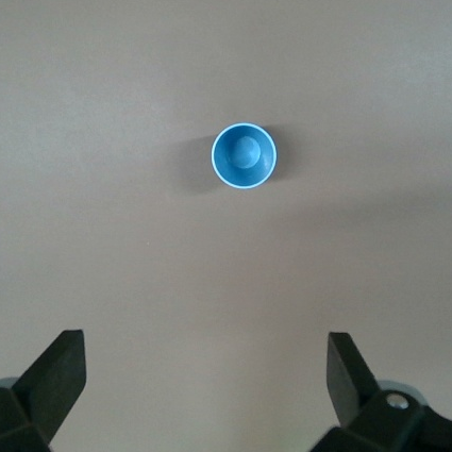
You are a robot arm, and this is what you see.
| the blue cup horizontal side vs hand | right |
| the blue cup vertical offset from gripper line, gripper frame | up 9.8 centimetres |
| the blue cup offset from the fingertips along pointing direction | 42.9 centimetres |
